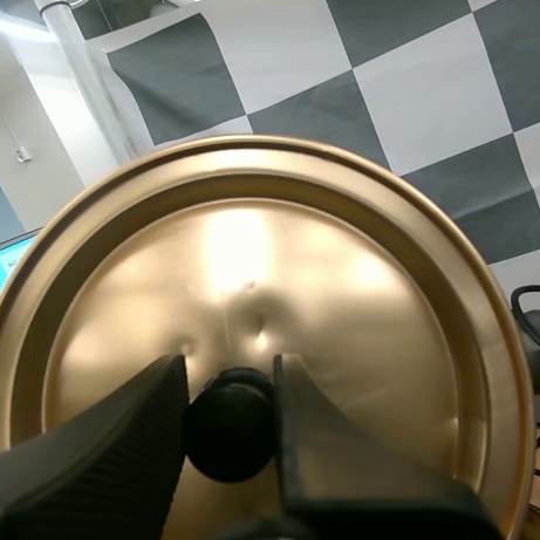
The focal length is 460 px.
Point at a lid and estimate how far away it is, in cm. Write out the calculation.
Pixel: (229, 252)
Opposite edges: (7, 281), (521, 355)
Span in the image = sqrt((521 - 7)^2 + (355 - 281)^2) = 519 px
Physical span: about 16.5 cm
Depth = focal length * physical span / span in the image = 460 * 16.5 / 519 = 14.6 cm
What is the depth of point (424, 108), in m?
0.594
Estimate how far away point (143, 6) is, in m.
4.032
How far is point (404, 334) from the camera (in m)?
0.148
